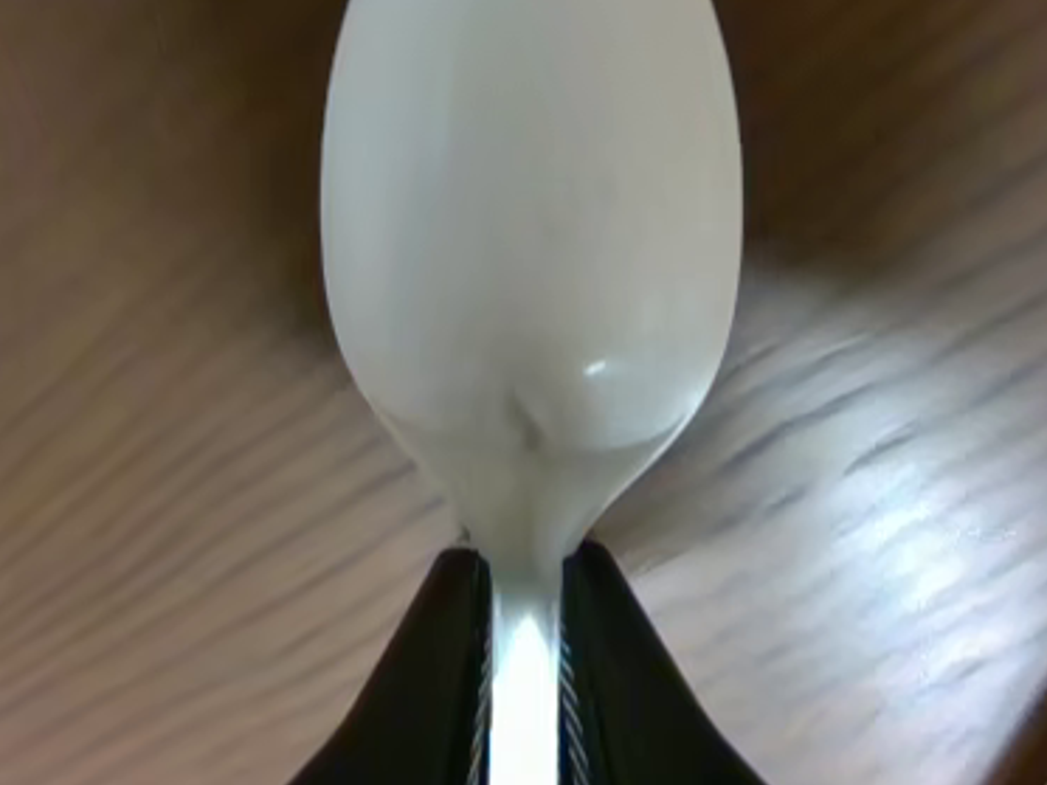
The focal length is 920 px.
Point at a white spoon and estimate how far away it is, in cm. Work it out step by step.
Location: (530, 153)
Opposite edges: (327, 294), (735, 294)
Span in pixels = 735 − 327 = 408 px
Actual span ≈ 3.9 cm
Distance = focal length × actual span ÷ span in pixels = 920 × 3.9 ÷ 408 = 8.8 cm
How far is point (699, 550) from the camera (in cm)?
9.9
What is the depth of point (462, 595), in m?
0.08
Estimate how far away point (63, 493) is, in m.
0.11
